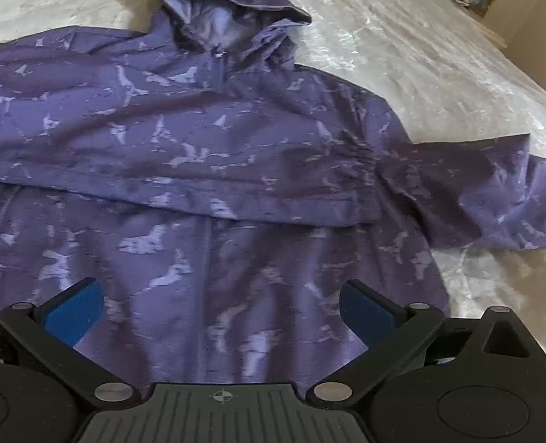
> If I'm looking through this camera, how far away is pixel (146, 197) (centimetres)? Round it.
27 centimetres.
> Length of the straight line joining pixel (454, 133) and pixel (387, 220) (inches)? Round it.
8 inches.
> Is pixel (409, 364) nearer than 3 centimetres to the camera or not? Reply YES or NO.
NO.
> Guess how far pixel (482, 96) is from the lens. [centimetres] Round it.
53 centimetres.
